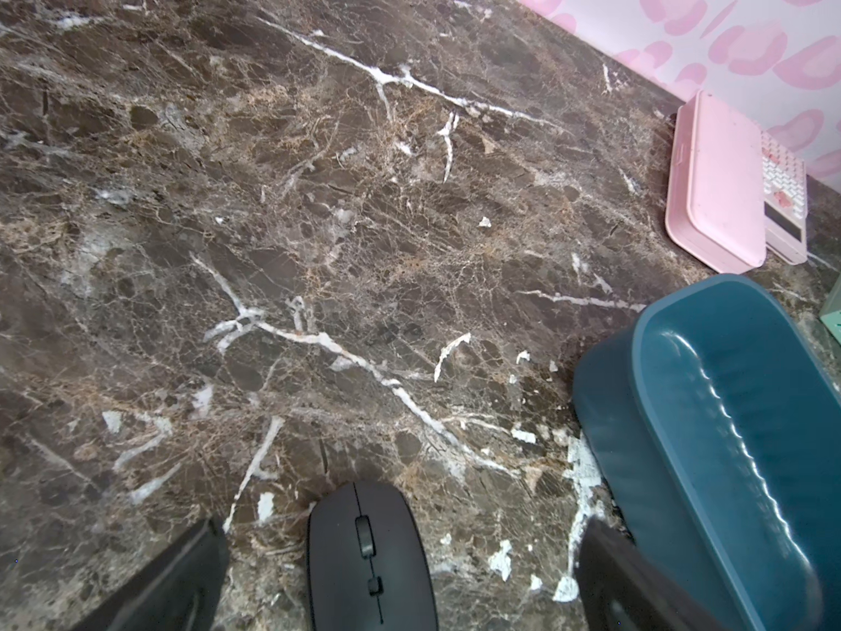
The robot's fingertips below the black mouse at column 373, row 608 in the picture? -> no
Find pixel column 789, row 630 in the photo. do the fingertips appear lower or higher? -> higher
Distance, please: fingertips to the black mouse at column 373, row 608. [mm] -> 94 mm
